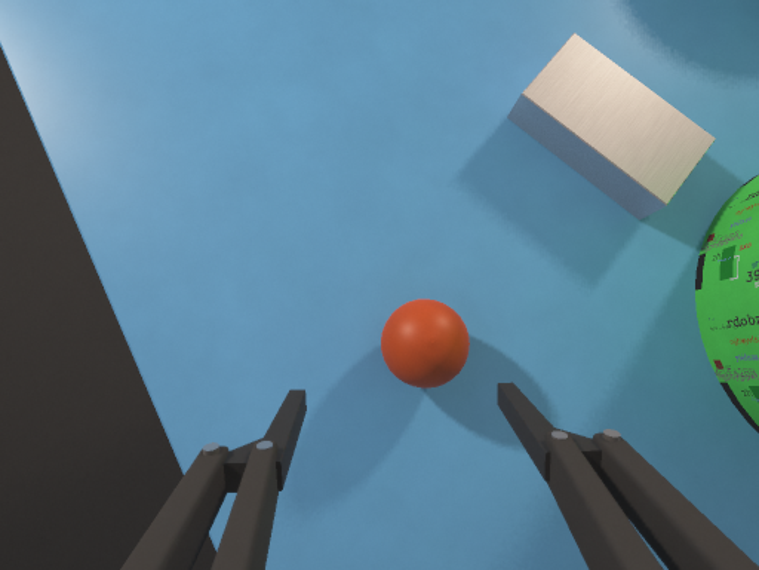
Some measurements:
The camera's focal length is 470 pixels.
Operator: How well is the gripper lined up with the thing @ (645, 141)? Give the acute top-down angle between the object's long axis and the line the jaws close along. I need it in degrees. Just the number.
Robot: 42
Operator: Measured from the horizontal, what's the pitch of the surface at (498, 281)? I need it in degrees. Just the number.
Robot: 0
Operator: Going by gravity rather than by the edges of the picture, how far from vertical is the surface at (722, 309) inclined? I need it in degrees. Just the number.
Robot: 0
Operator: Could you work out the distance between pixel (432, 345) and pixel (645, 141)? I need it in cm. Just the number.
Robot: 22
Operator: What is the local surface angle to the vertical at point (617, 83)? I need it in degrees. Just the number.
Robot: 90
